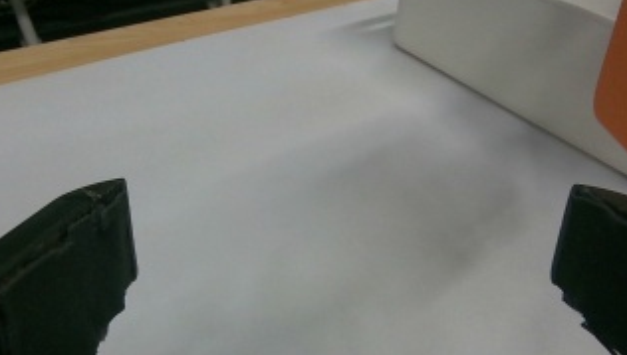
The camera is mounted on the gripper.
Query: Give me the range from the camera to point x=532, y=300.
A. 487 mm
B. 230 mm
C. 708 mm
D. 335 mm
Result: B
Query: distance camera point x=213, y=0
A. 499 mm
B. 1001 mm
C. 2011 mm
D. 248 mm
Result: C
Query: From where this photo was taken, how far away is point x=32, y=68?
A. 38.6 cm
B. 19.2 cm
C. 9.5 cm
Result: A
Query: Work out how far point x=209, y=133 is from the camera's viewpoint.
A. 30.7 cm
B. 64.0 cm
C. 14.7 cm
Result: A
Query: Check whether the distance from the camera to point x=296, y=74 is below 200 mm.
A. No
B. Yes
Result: A
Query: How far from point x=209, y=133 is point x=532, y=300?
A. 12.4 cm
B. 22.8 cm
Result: B
